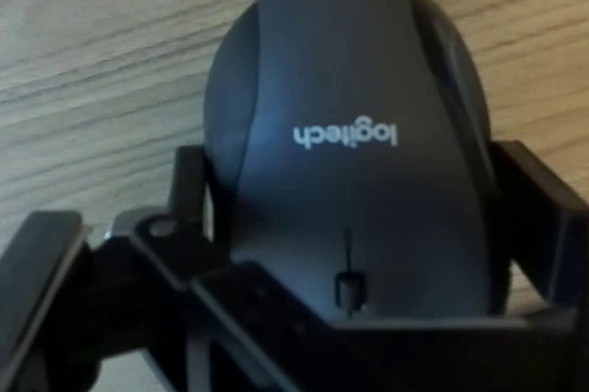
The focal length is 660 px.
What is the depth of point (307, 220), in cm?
12.9
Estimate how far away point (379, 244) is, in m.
0.128
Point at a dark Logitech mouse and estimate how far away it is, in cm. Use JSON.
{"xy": [349, 118], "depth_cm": 12.9}
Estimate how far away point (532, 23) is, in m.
0.224
